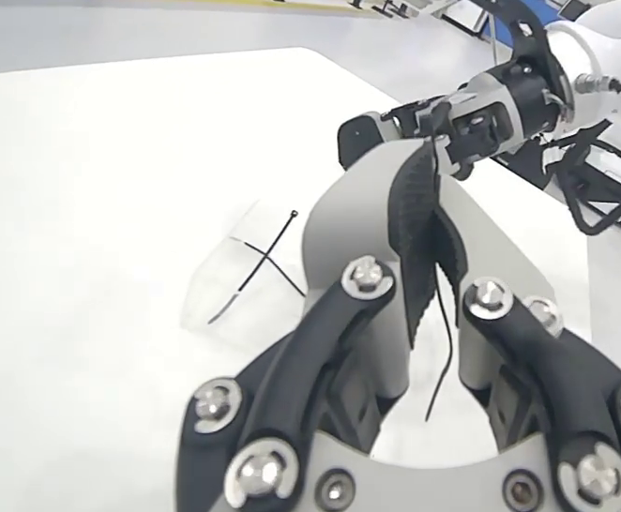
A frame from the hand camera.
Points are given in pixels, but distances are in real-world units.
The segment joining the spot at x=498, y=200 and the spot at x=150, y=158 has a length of 45 cm.
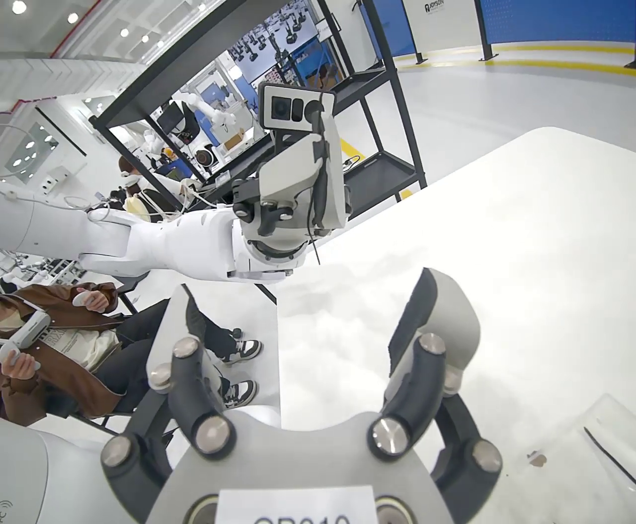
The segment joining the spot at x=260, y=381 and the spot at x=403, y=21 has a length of 395 cm.
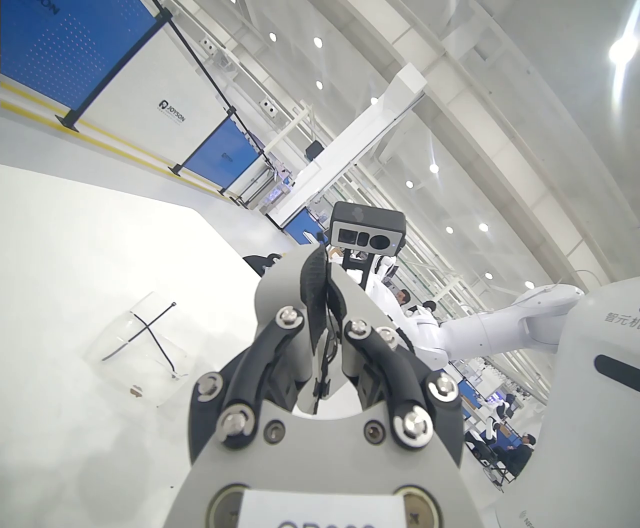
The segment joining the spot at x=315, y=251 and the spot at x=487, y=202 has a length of 552 cm.
